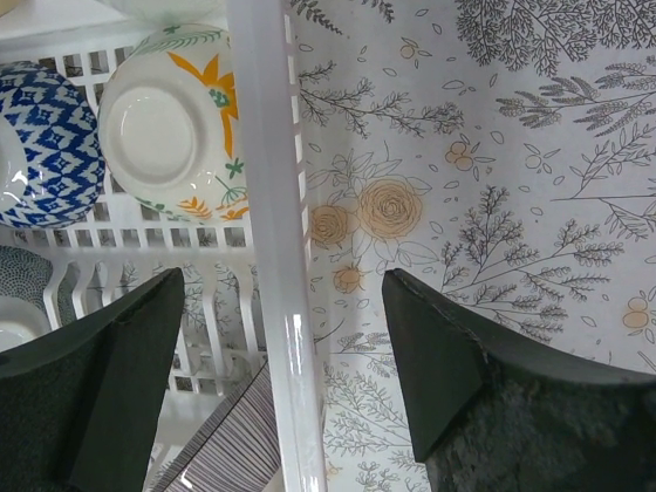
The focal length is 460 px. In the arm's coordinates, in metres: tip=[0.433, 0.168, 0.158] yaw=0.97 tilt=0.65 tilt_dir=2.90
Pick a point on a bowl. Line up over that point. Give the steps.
Bowl: at (16, 152)
Going straight down, the gripper lands at: (286, 269)
Offset right in the picture ≈ -0.192 m
Offset up in the picture ≈ 0.021 m
Picture right, in the arm's axes = (cos(yaw), sin(yaw)) = (cos(0.97), sin(0.97)) = (0.565, 0.825)
Picture up, in the arm's axes = (-sin(yaw), cos(yaw)) = (-0.825, 0.565)
Move = offset right × picture right + offset up × picture up = -0.192 × (0.565, 0.825) + 0.021 × (-0.825, 0.565) = (-0.126, -0.147) m
Target = tip + move = (0.433, 0.168) + (-0.126, -0.147) = (0.307, 0.021) m
Distance to move = √((-0.126)² + (-0.147)²) = 0.194 m
Lined up before moving (within 0.02 m)? 0.194 ≥ 0.02, so no
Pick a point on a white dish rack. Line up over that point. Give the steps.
White dish rack: at (63, 29)
Going straight down, the gripper lands at: (286, 269)
Offset right in the picture ≈ -0.169 m
Offset up in the picture ≈ 0.093 m
Picture right, in the arm's axes = (cos(yaw), sin(yaw)) = (cos(0.97), sin(0.97)) = (0.565, 0.825)
Picture up, in the arm's axes = (-sin(yaw), cos(yaw)) = (-0.825, 0.565)
Move = offset right × picture right + offset up × picture up = -0.169 × (0.565, 0.825) + 0.093 × (-0.825, 0.565) = (-0.172, -0.087) m
Target = tip + move = (0.433, 0.168) + (-0.172, -0.087) = (0.261, 0.081) m
Distance to move = √((-0.172)² + (-0.087)²) = 0.193 m
Lined up before moving (within 0.02 m)? 0.193 ≥ 0.02, so no
